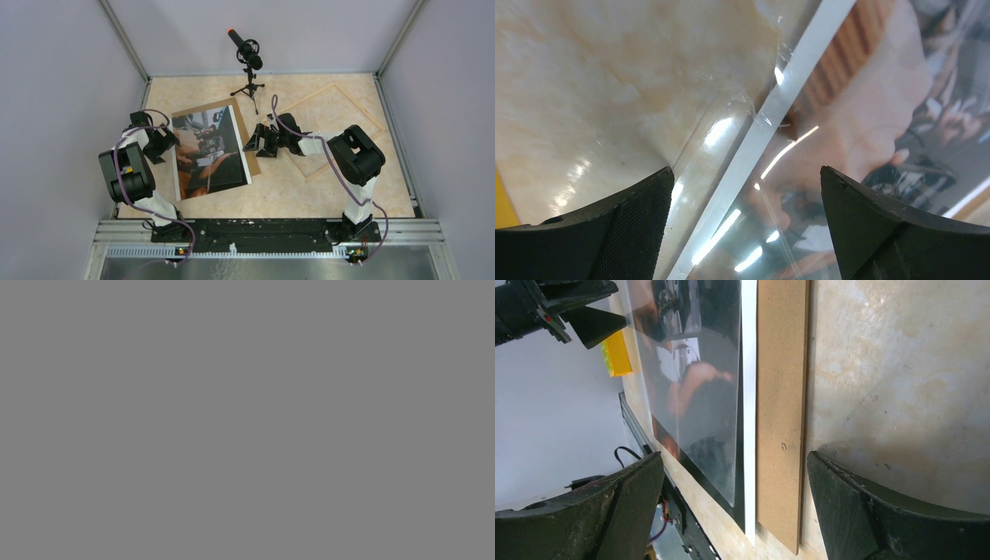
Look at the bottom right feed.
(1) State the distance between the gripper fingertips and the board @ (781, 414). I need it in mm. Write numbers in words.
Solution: Thirty-eight millimetres
